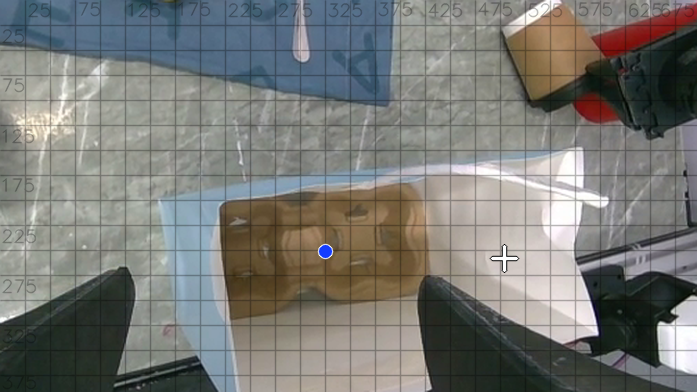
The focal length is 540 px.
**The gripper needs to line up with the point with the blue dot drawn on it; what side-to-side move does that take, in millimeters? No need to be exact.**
right 30

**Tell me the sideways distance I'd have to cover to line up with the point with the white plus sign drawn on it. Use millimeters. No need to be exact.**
right 145

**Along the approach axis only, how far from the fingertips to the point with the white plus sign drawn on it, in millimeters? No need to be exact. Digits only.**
133

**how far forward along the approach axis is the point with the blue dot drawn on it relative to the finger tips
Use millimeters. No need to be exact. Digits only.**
201

